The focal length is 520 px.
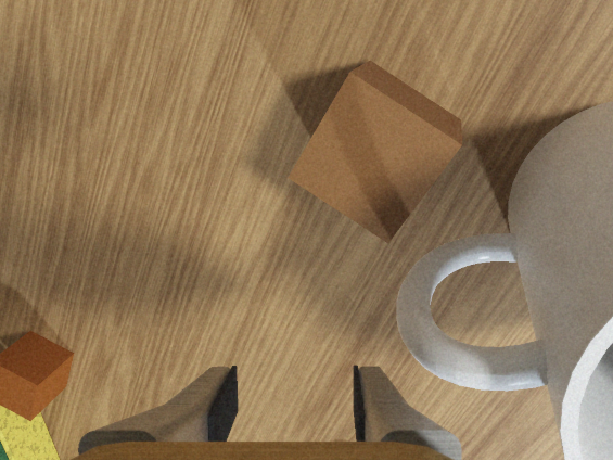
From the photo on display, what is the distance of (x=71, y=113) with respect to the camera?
0.23 meters

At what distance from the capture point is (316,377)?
0.25 m

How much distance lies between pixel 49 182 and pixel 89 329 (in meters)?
0.08

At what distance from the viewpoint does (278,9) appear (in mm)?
191

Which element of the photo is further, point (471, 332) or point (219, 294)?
point (219, 294)

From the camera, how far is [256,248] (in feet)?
0.77

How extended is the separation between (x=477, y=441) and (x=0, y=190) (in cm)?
26.2

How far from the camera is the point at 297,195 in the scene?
0.22 meters

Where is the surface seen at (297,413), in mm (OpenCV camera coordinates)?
(-4, 94, 265)

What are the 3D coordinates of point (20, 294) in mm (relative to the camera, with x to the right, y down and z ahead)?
(-155, 35, 284)

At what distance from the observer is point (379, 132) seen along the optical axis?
0.16 m

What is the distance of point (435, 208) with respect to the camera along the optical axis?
205 mm

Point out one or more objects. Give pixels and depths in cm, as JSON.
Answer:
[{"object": "block", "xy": [28, 374], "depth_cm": 26.9}, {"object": "sponge", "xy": [7, 444], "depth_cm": 29.2}, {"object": "cube", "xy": [378, 150], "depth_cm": 16.1}, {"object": "mug", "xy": [575, 292], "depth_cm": 10.3}]

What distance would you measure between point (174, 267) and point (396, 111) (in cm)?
14.2

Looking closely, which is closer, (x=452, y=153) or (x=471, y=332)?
(x=452, y=153)

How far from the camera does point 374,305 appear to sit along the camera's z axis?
22.9cm

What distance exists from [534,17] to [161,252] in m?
0.18
